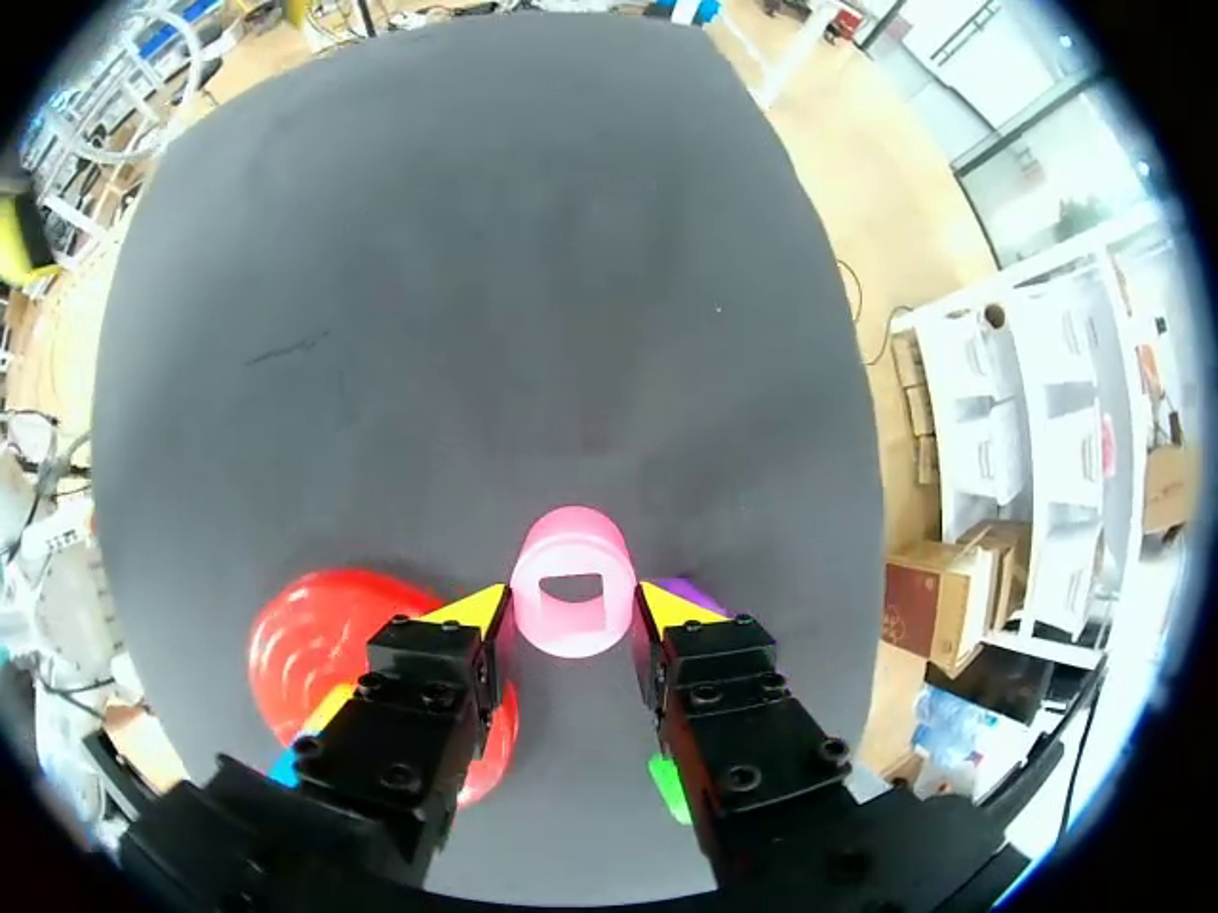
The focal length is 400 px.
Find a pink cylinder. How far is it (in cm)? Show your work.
Location: (573, 541)
Opposite edges: (510, 582), (634, 582)
Apparent span = 634 - 510 = 124 px
Real span ≈ 3.6 cm
Distance = focal length · real span / apparent span = 400 · 3.6 / 124 = 11.6 cm
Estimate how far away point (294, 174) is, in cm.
18.4
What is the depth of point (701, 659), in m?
0.073
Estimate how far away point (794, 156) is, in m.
1.060
